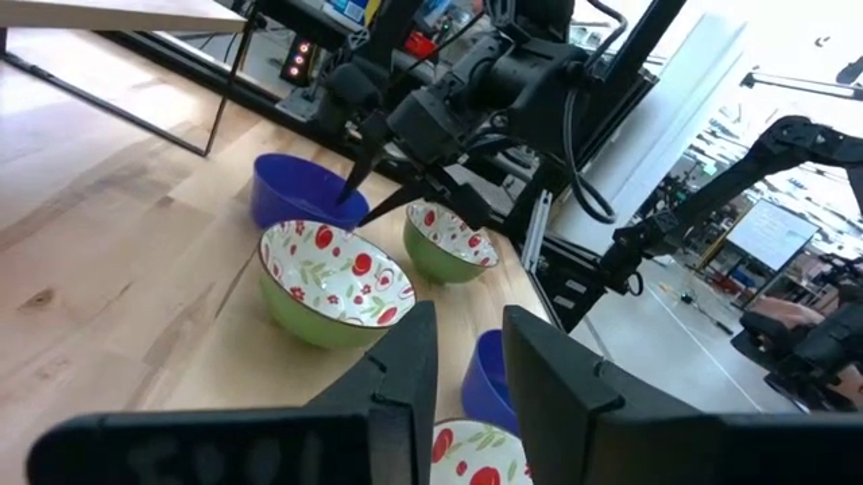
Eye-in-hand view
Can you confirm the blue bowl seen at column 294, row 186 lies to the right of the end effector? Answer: No
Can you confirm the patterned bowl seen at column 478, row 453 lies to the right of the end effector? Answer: Yes
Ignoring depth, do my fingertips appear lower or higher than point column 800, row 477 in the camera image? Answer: Higher
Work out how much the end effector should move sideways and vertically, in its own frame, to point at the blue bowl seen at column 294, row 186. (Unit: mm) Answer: 158 millimetres to the left / 40 millimetres down
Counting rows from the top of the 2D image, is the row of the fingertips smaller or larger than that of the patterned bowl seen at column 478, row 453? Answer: Smaller
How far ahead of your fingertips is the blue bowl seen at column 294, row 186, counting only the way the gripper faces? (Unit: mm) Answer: 352 millimetres
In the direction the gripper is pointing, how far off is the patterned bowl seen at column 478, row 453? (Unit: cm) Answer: 9.6 centimetres
